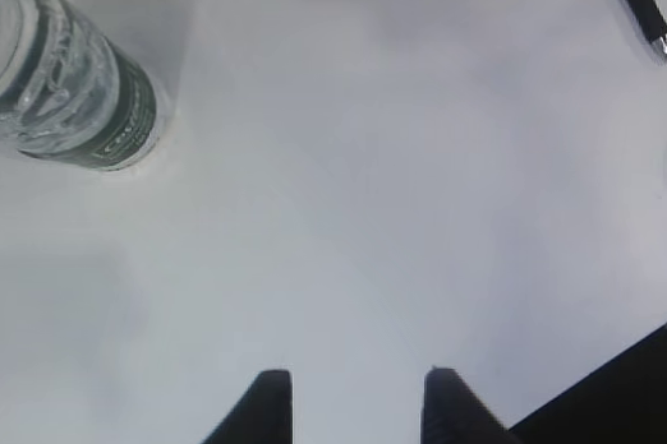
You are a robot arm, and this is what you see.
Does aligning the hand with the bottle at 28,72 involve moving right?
No
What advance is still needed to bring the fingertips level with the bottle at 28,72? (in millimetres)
That'd be 119 millimeters.
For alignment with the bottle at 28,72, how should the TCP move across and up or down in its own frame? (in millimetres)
It's 110 millimeters to the left and 52 millimeters up in the gripper's frame.
